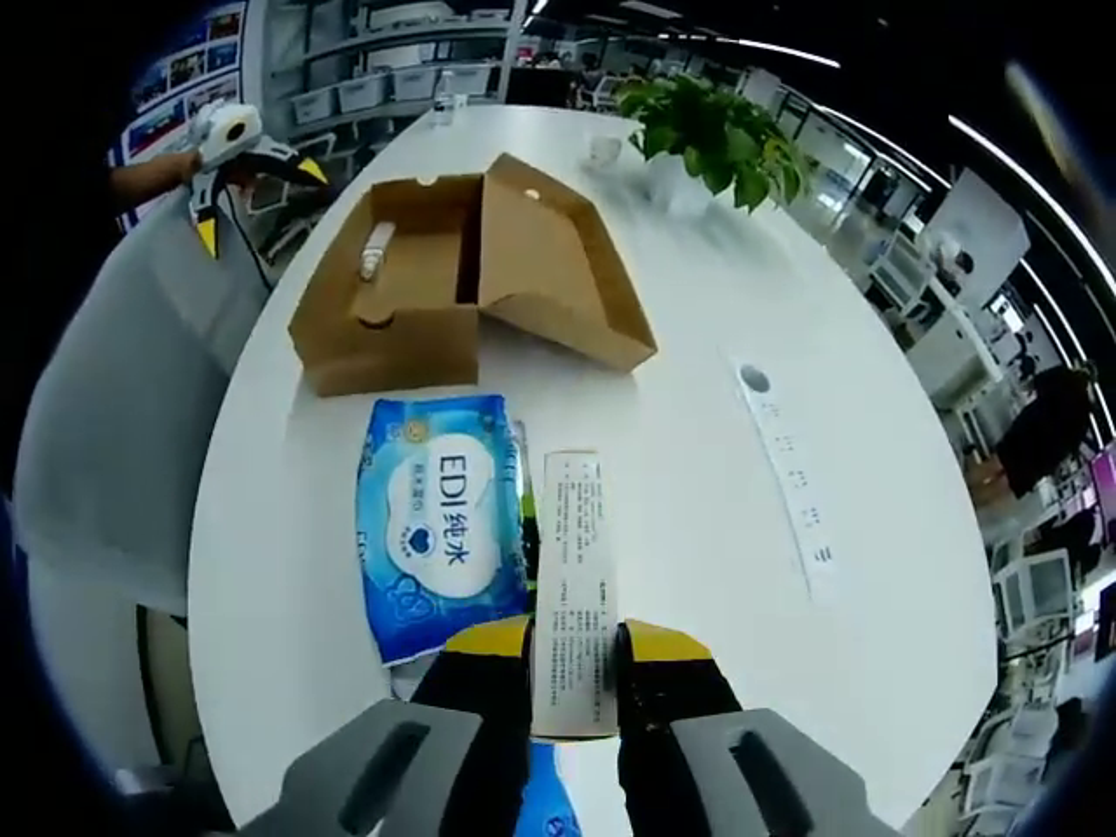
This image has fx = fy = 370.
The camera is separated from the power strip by 0.341 meters.
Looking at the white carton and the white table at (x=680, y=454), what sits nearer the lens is the white carton.
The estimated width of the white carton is 0.026 meters.
